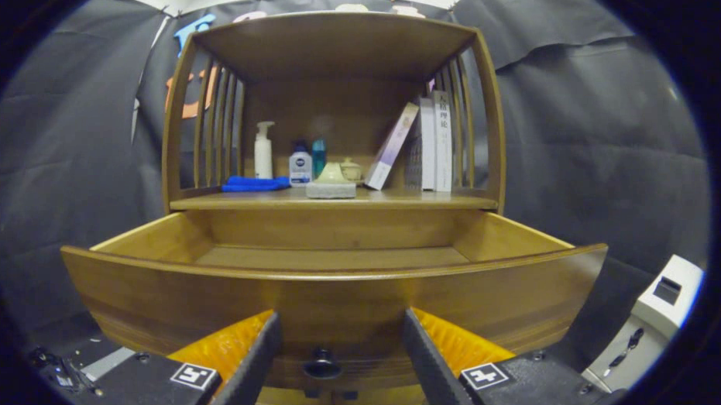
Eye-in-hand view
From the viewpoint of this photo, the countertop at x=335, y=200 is 13.5 inches away.
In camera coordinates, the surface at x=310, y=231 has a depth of 16.9 inches.
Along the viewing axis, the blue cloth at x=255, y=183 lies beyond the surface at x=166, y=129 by 8.9 inches.
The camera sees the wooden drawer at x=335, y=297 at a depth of 5.1 inches.
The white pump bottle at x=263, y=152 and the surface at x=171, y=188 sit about 11.5 inches from each other.
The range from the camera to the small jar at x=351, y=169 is 24.0 inches.
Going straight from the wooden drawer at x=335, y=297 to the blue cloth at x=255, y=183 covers 18.5 inches.
